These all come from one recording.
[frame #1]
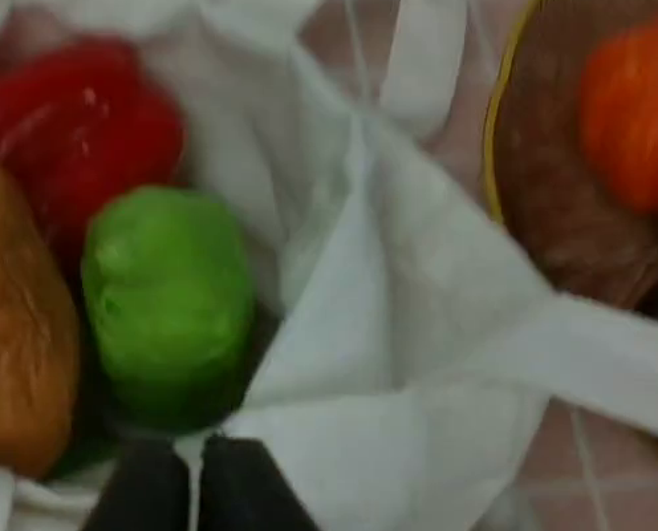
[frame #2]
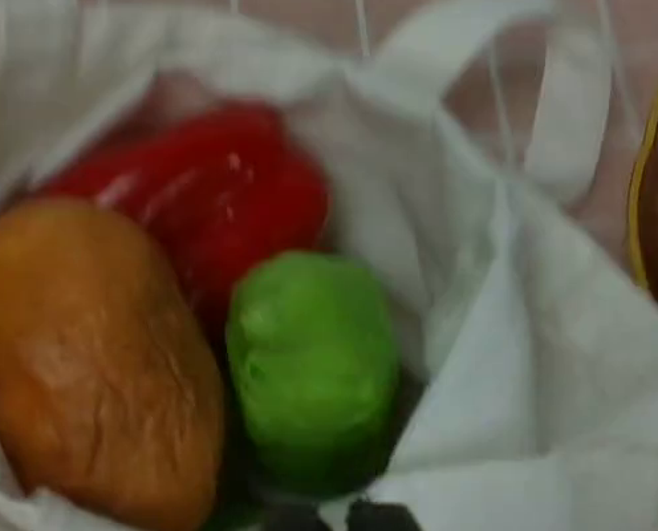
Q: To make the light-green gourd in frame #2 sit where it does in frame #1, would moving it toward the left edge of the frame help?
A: Yes.
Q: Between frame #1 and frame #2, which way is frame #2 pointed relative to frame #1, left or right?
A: Left.
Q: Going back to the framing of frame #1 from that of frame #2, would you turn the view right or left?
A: Right.
